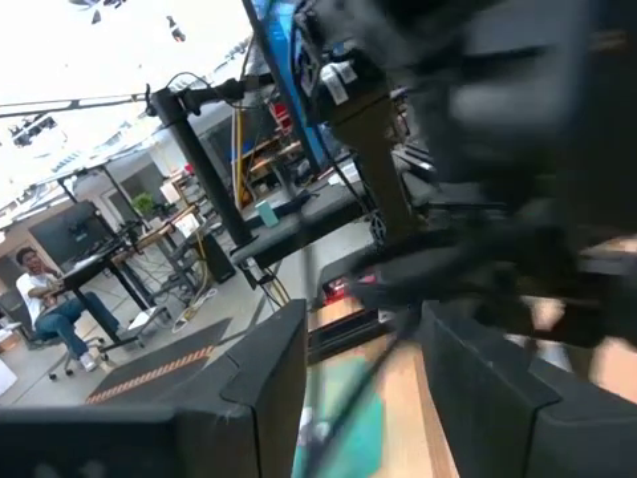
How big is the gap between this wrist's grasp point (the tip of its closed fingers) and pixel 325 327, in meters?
0.661

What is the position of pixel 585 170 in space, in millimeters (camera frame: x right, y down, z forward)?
(73, -19, 115)

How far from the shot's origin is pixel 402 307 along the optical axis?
0.201 m

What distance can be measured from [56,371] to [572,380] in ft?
18.114

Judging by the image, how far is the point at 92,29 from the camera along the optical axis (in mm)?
3624

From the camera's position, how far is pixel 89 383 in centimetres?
392.8

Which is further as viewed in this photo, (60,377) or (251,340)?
(60,377)

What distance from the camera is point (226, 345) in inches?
123.07

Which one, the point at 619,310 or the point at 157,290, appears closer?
the point at 619,310

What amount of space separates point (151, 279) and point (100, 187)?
49.25 inches

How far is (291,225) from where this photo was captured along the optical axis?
3.259 ft

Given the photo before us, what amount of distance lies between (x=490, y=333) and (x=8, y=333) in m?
6.599

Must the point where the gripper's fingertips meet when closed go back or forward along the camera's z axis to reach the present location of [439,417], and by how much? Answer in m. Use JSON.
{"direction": "back", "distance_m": 0.018}

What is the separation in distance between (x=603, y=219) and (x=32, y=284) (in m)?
4.702

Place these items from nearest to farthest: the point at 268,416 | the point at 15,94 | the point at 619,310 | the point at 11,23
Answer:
the point at 268,416, the point at 619,310, the point at 11,23, the point at 15,94

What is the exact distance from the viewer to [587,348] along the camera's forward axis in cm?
21.9

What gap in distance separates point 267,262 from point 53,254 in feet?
11.729

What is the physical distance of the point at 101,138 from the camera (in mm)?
4754

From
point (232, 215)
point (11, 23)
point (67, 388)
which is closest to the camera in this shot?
point (232, 215)

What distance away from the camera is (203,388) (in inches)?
2.48

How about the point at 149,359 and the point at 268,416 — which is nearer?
the point at 268,416

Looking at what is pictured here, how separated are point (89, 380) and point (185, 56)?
3160mm

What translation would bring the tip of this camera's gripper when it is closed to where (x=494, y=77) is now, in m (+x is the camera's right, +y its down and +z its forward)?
(0.045, -0.072, 0.028)

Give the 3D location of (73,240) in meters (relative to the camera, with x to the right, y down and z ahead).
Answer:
(-2.228, 0.018, 3.929)

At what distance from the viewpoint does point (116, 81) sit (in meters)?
3.994

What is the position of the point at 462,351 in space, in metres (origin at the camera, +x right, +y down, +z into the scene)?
(0.027, 0.021, 0.078)

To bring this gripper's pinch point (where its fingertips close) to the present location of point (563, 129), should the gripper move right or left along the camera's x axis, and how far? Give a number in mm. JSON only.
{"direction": "right", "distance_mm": 53}
